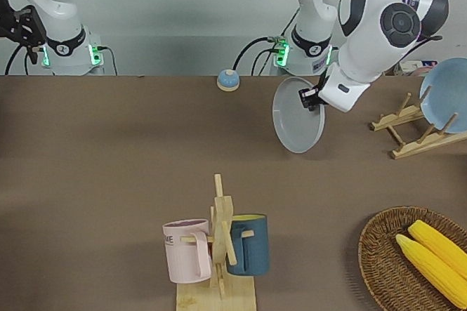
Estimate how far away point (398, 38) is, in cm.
68.1
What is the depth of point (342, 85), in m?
0.805
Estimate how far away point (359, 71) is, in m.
0.772
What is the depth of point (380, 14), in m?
0.691
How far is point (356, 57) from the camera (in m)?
0.750
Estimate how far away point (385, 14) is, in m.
0.684
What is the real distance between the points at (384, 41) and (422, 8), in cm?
12.8
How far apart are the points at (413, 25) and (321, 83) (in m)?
0.225
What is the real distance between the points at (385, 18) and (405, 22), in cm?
3.3
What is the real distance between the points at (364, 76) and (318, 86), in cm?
13.4
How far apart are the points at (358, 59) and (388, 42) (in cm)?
6.7
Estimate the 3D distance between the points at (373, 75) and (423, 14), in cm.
12.9
